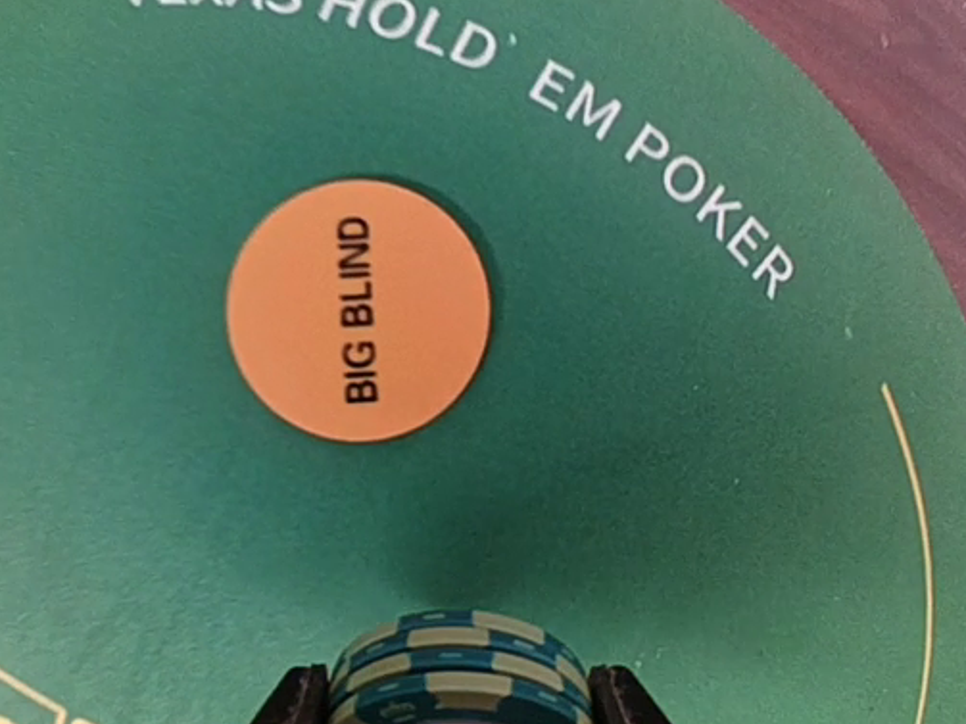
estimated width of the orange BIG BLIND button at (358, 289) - 5.0 cm
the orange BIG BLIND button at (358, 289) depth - 12.1 cm
